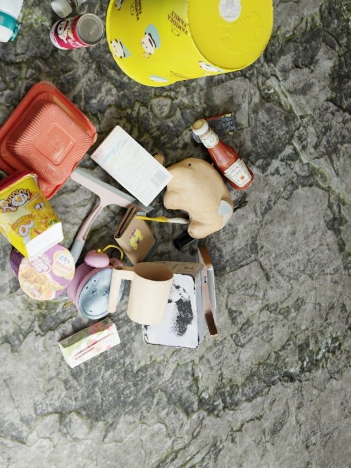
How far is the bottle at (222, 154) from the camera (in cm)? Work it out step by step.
Edges: (197, 120), (247, 187)
True size ≈ 18.4 cm
Size in pixels = sqrt((247 - 197)^2 + (187 - 120)^2) = 84 px
Focal length ≈ 600 px
Depth = focal length * true size / size in pixels = 600 * 18.4 / 84 = 131.4 cm
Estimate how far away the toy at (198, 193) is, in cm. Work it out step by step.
Edges: (197, 158), (197, 238)
True size ≈ 17.5 cm
Size in pixels = 238 - 158 = 80 px
Depth = focal length * true size / size in pixels = 600 * 17.5 / 80 = 131.2 cm
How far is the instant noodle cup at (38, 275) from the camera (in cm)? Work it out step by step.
Edges: (10, 266), (75, 266)
True size ≈ 12.4 cm
Size in pixels = 75 - 10 = 65 px
Depth = focal length * true size / size in pixels = 600 * 12.4 / 65 = 114.5 cm
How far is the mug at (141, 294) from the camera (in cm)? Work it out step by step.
Edges: (109, 293), (170, 293)
True size ≈ 12.4 cm
Size in pixels = 170 - 109 = 61 px
Depth = focal length * true size / size in pixels = 600 * 12.4 / 61 = 122.0 cm
